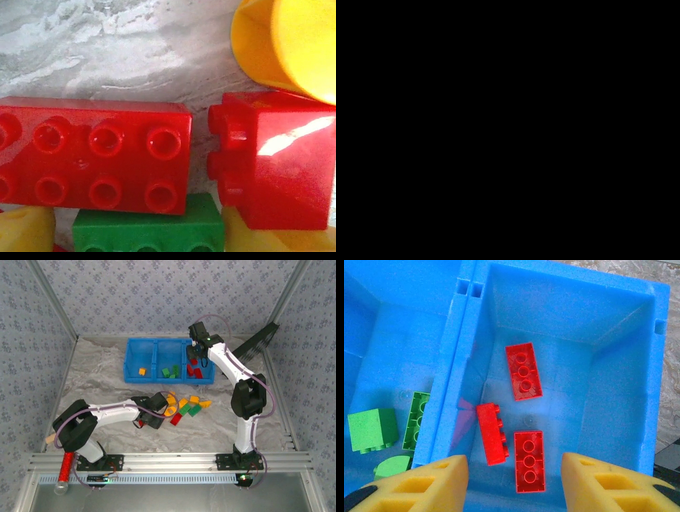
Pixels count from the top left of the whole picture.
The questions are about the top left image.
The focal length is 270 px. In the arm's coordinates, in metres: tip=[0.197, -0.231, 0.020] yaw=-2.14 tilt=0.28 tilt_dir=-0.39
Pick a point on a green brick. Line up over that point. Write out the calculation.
Green brick: at (147, 244)
Spot straight below the gripper: (136, 216)
Gap right in the picture ≈ 0.004 m
Gap up in the picture ≈ 0.000 m
Picture right, in the arm's axes = (cos(yaw), sin(yaw)) = (cos(-2.14), sin(-2.14)) = (-0.539, -0.842)
Picture up, in the arm's axes = (-sin(yaw), cos(yaw)) = (0.842, -0.539)
Move = gap right × picture right + gap up × picture up = 0.004 × (-0.539, -0.842) + 0.000 × (0.842, -0.539) = (-0.002, -0.003) m
New position = tip + move = (0.197, -0.231) + (-0.002, -0.003) = (0.195, -0.234) m
Length of the move = √((-0.002)² + (-0.003)²) = 0.004 m
Already lined up (within 0.02 m)? 0.004 < 0.02, so yes
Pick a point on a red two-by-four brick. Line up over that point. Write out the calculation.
Red two-by-four brick: at (82, 156)
Spot straight below the gripper: (136, 216)
Gap right in the picture ≈ -0.015 m
Gap up in the picture ≈ 0.025 m
Picture right, in the arm's axes = (cos(yaw), sin(yaw)) = (cos(-2.14), sin(-2.14)) = (-0.539, -0.842)
Picture up, in the arm's axes = (-sin(yaw), cos(yaw)) = (0.842, -0.539)
Move = gap right × picture right + gap up × picture up = -0.015 × (-0.539, -0.842) + 0.025 × (0.842, -0.539) = (0.029, -0.001) m
New position = tip + move = (0.197, -0.231) + (0.029, -0.001) = (0.226, -0.232) m
Length of the move = √(0.029² + (-0.001)²) = 0.029 m
Already lined up (within 0.02 m)? 0.029 ≥ 0.02, so no
